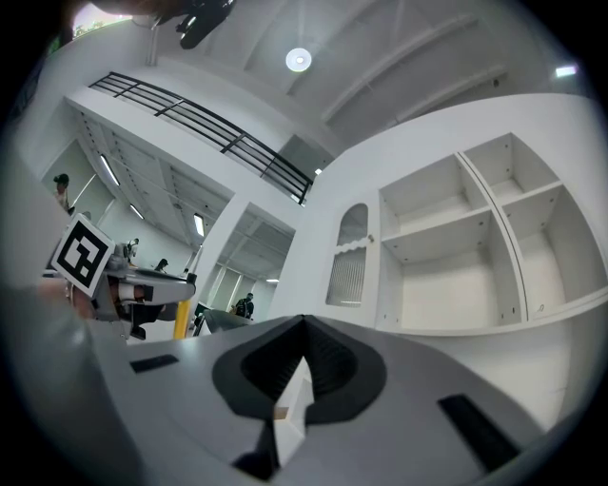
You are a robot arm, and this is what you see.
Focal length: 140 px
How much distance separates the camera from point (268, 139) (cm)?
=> 275.0
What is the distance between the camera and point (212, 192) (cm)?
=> 221.7
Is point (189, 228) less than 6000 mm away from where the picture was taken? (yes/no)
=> yes
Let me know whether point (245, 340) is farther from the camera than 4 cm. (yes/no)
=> yes
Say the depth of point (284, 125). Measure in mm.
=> 3181
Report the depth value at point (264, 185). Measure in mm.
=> 1990
